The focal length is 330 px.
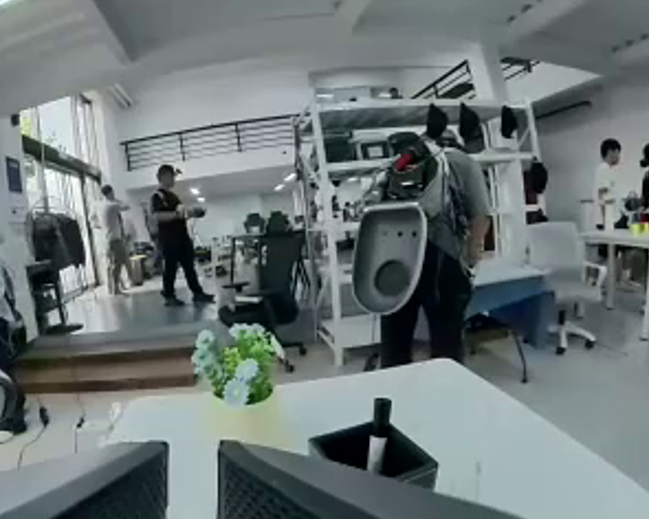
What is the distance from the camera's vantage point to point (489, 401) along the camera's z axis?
57.7cm

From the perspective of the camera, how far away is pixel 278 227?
2.64 m

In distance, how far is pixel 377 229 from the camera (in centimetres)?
152.4

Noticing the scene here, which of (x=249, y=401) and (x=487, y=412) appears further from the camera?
(x=487, y=412)

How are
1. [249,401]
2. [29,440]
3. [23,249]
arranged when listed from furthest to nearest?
[23,249] → [29,440] → [249,401]

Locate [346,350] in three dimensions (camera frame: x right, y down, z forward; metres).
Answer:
(0.192, 0.711, 2.659)

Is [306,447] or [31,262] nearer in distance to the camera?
[306,447]

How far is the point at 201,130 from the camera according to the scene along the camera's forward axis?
4340mm

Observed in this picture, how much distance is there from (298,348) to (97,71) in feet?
9.83

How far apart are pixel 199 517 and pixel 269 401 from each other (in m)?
0.19

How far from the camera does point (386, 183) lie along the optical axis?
1629 millimetres

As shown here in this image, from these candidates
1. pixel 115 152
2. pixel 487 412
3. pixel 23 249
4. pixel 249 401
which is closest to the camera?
pixel 249 401

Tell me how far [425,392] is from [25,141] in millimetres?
5260

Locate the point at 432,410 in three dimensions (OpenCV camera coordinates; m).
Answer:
(0.194, 0.248, 0.561)

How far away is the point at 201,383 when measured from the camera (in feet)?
7.06

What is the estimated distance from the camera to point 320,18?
274.9cm

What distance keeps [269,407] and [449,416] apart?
30.2 centimetres

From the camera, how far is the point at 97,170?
13.006 feet

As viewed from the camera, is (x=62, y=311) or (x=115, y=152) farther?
(x=115, y=152)

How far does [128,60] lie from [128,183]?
2.29 metres

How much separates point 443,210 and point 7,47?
10.653ft

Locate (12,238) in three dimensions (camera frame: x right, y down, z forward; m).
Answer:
(-3.439, -0.315, 2.633)

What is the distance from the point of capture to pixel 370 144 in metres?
2.61
